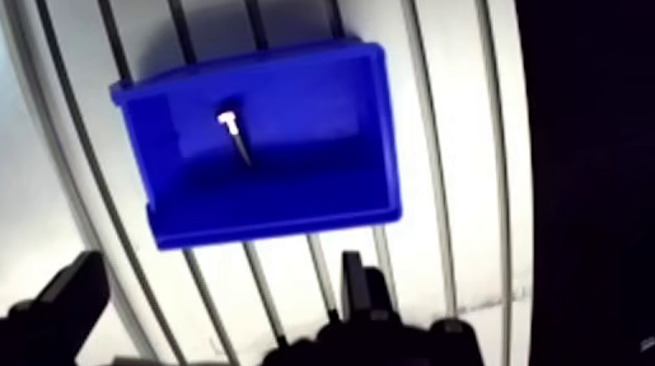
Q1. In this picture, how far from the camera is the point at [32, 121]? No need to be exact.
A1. I'd estimate 32 centimetres.

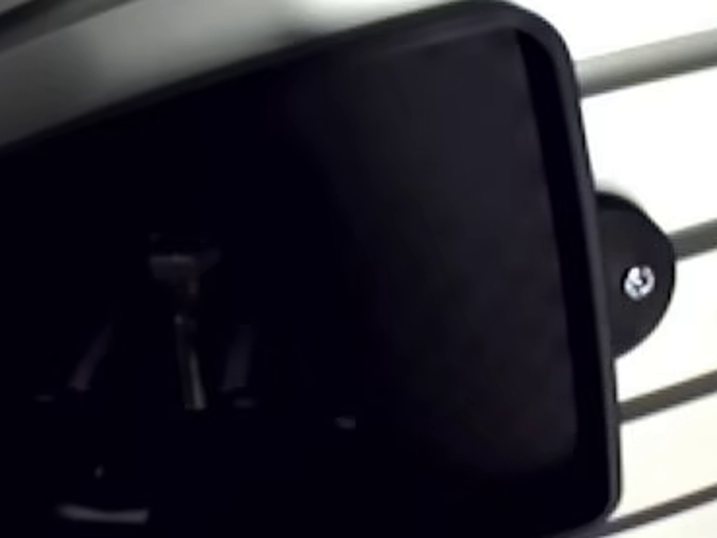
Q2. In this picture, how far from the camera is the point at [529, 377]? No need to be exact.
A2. I'd estimate 19 centimetres.

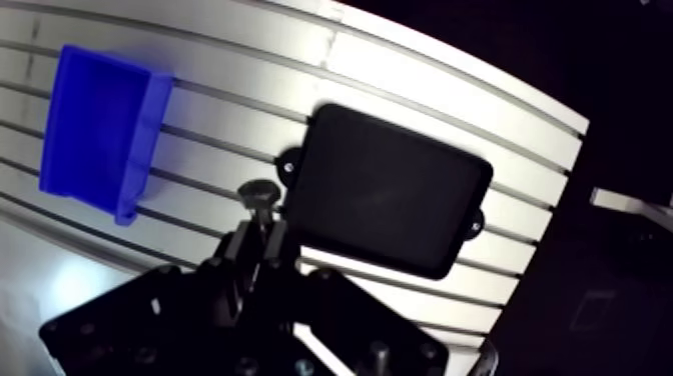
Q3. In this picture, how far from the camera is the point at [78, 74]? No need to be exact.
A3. I'd estimate 30 centimetres.

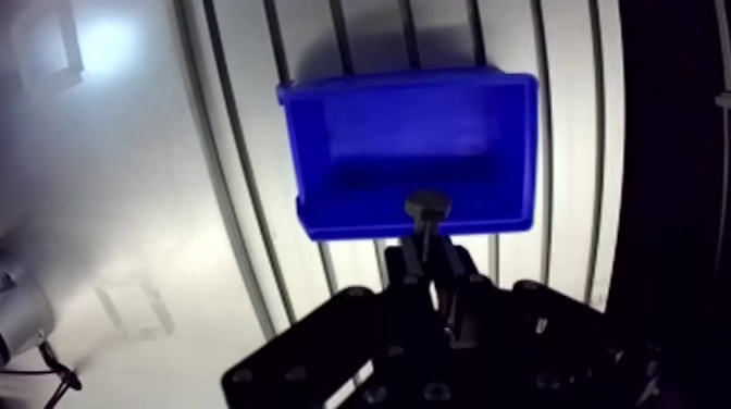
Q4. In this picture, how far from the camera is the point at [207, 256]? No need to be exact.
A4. I'd estimate 38 centimetres.

